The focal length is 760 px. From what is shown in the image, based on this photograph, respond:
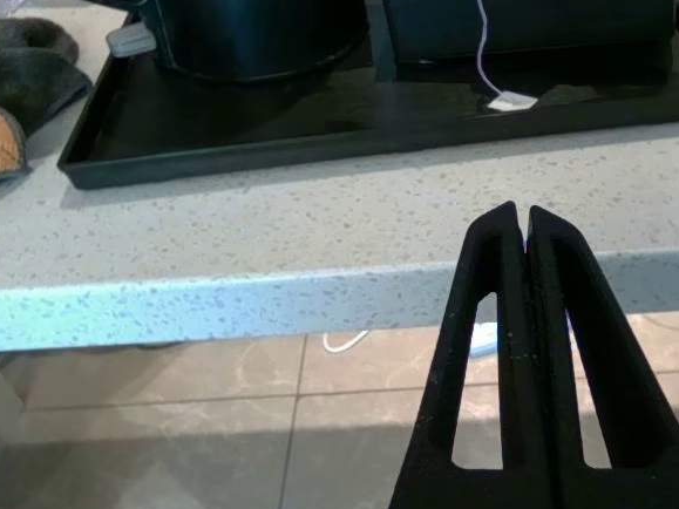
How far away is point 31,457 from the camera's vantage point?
1439mm

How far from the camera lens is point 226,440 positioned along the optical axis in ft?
4.491

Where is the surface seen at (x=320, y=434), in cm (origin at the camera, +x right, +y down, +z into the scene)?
(-2.7, 31.5, 133.3)

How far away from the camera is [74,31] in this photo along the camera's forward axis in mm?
571

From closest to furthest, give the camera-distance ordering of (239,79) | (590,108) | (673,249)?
(673,249), (590,108), (239,79)

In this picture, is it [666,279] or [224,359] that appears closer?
[666,279]

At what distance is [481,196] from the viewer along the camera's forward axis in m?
0.370

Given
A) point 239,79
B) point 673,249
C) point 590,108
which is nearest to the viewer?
point 673,249

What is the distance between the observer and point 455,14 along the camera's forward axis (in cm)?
44.3

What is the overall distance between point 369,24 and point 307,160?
0.476ft

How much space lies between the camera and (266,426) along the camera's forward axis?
136.8 centimetres

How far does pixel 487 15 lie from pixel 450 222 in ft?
0.496

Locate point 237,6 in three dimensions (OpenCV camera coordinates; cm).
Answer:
(-5.6, -14.1, 44.9)

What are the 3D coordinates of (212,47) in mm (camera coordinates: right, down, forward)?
(-72, -122, 469)

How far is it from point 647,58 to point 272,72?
8.84 inches

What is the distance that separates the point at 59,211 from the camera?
416mm

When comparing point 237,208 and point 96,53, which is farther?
point 96,53

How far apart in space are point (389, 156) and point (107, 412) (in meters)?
1.197

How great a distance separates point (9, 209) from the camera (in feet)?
1.391

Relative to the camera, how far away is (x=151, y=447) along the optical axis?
1393 mm

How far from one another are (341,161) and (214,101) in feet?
0.328

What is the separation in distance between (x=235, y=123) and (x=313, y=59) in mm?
69

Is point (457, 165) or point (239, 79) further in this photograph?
point (239, 79)
